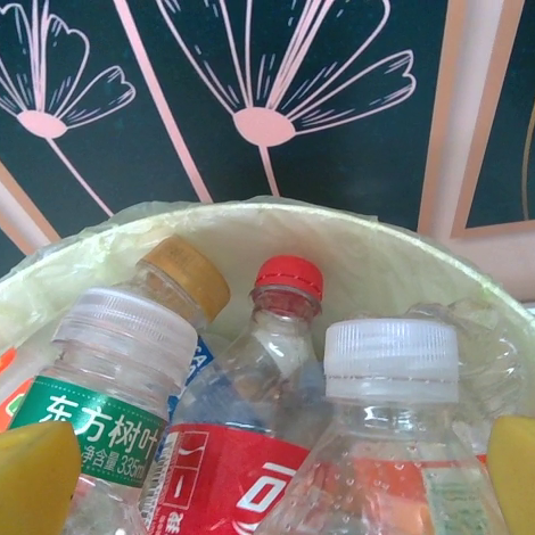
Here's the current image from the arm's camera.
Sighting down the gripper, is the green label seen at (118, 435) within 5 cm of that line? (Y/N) N.
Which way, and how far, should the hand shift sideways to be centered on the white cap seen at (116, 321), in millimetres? Left by 57 mm.
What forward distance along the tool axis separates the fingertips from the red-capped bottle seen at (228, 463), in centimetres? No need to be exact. 3 cm.
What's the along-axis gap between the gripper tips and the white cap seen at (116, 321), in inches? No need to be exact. 3 in.
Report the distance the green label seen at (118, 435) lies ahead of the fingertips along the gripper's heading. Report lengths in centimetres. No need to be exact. 4 cm.
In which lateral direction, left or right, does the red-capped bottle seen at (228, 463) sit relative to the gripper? Left.
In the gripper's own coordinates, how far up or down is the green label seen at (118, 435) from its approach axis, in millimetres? Down by 37 mm.
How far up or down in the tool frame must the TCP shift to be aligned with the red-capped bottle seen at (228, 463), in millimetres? Down by 37 mm.
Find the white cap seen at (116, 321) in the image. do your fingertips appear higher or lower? Lower.
